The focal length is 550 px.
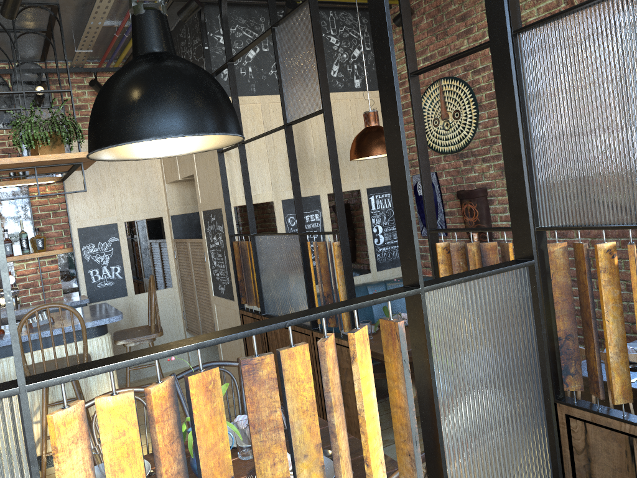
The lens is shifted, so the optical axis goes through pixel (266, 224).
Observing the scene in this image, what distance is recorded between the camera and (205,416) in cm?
90

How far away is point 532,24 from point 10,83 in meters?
4.88

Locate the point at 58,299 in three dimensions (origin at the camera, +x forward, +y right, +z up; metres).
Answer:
(5.41, -2.05, -0.74)

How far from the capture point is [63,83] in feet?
18.0

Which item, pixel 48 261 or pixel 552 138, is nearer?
pixel 552 138

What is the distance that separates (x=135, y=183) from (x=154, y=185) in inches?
7.8

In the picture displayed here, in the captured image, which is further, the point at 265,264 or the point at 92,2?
the point at 92,2

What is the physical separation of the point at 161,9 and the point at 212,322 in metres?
3.63

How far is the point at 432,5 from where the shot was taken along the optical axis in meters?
4.47

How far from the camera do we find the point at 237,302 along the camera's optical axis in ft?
14.5

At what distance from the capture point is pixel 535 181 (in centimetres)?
185

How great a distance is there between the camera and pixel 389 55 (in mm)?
1066

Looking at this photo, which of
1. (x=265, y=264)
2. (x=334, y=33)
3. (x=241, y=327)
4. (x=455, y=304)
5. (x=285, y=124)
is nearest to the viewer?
(x=241, y=327)

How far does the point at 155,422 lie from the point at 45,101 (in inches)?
204

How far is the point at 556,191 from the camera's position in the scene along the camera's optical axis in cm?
179

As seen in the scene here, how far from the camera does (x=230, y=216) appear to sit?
438 cm

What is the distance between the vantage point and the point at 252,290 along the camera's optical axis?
417 centimetres

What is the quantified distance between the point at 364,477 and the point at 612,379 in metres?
0.82

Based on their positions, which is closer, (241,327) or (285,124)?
(241,327)

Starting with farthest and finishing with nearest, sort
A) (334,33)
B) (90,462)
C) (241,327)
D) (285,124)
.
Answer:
1. (334,33)
2. (285,124)
3. (241,327)
4. (90,462)

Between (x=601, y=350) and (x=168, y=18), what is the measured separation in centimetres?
415

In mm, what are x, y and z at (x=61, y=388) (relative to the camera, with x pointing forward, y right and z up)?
(812, -303, -242)

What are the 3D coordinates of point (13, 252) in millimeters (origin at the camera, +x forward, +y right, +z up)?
(5130, -2368, -257)
